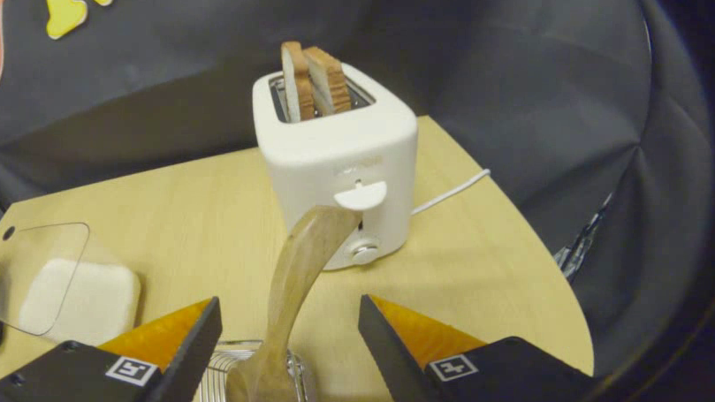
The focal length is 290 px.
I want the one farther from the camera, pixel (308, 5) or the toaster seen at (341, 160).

pixel (308, 5)

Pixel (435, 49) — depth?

0.345 metres

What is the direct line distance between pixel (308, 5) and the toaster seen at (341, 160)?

0.239 metres

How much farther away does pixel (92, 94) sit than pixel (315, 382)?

0.097 metres

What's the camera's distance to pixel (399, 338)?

0.104 metres

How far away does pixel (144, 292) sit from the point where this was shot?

0.243 metres

